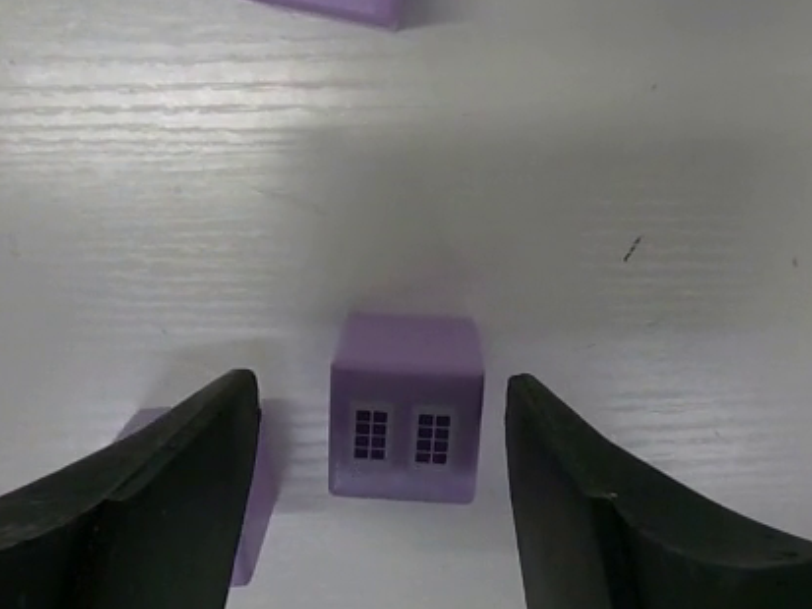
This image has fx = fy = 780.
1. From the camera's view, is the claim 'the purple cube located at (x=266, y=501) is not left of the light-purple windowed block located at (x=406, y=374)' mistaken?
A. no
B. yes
B
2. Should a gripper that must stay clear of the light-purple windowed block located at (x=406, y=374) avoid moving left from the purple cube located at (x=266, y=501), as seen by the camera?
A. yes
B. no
B
